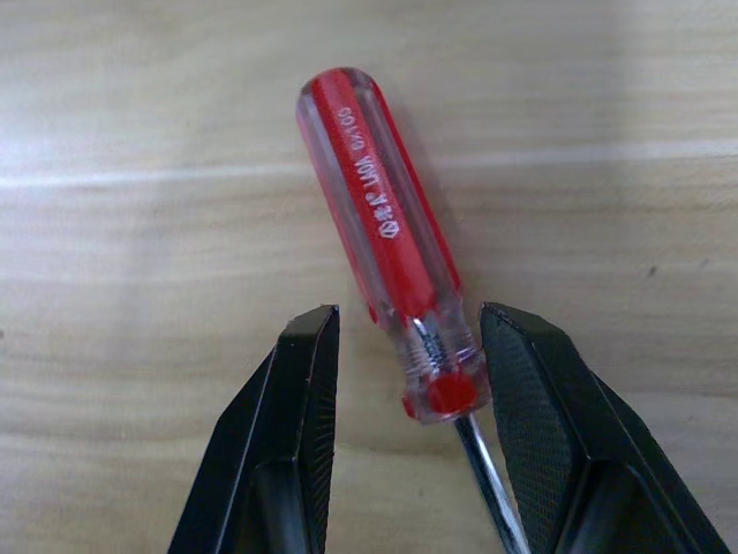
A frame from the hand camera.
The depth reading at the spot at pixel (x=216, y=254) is 13.0 cm.
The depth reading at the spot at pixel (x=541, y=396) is 6.9 cm.
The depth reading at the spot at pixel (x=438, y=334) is 10.2 cm.
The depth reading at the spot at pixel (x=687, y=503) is 5.7 cm.
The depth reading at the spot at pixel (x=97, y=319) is 13.4 cm.
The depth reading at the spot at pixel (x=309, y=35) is 13.4 cm.
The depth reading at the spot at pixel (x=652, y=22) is 11.6 cm.
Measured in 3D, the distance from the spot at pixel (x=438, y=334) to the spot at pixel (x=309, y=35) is 9.7 cm.
